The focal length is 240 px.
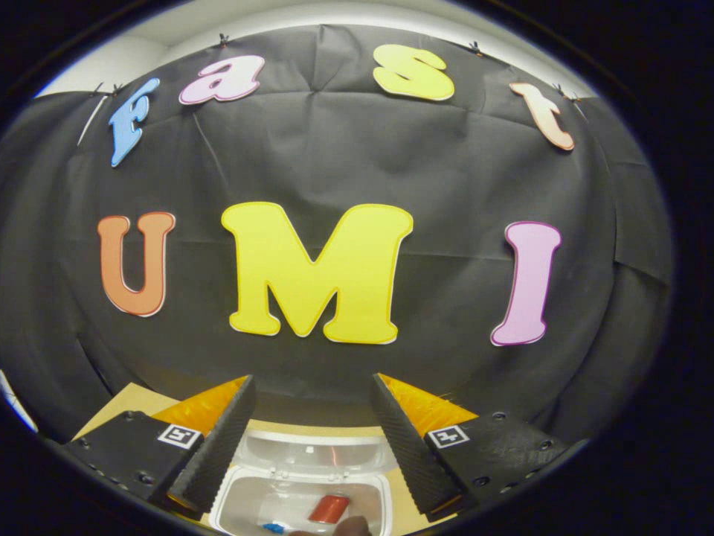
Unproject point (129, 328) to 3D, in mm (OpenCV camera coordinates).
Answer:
(-612, 189, 402)

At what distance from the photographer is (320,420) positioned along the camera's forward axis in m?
0.50

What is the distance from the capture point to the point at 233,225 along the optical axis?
40.0 centimetres

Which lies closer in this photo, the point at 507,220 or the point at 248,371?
the point at 507,220

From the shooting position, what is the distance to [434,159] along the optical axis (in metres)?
0.40

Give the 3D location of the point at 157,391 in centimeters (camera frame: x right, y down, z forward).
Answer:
(-60.9, 45.0, 44.5)

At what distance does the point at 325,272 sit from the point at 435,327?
25.0cm

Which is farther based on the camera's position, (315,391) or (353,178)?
(315,391)

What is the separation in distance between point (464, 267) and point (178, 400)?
88.0cm

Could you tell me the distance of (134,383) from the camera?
0.44 metres

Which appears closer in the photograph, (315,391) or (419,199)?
(419,199)

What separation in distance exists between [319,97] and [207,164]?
0.29 metres

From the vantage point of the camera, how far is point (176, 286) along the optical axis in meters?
0.41

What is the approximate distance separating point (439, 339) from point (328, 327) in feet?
0.75

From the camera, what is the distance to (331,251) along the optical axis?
0.42 m

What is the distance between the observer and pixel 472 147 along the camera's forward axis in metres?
0.39

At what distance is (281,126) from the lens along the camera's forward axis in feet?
1.24

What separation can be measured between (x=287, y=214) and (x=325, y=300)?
7.51 inches

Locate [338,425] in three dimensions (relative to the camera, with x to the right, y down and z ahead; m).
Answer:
(-0.027, 0.489, 0.518)

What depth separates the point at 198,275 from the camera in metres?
0.41

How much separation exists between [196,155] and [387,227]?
0.44m
